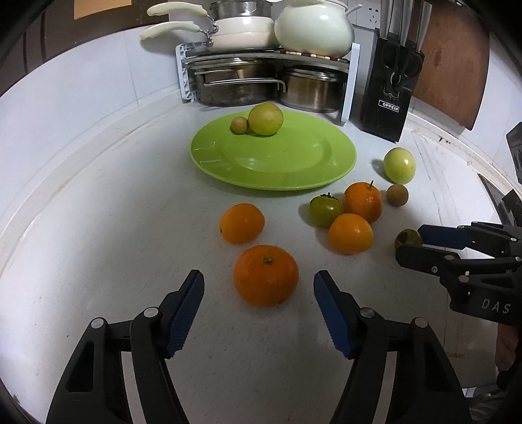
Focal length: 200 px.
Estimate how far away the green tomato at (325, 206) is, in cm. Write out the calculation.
Physical size ≈ 3.0 cm
Edges: (311, 222), (335, 197)
Apparent size = √((335 − 311)² + (222 − 197)²) = 35 px
Depth = focal length × physical size / apparent size = 200 × 3.0 / 35 = 17.1 cm
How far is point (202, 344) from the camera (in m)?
0.11
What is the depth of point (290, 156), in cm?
24.1
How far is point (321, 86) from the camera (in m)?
0.32
